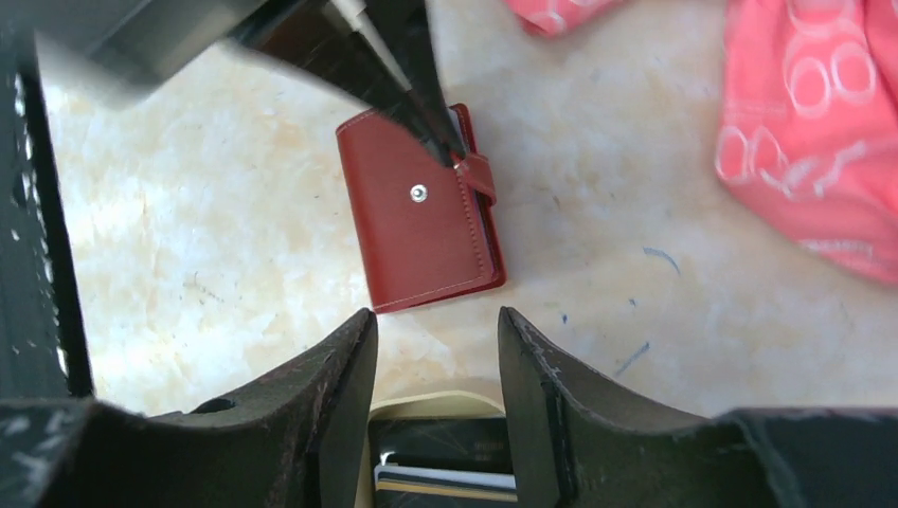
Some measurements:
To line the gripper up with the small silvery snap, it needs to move 0.01 m to the left.
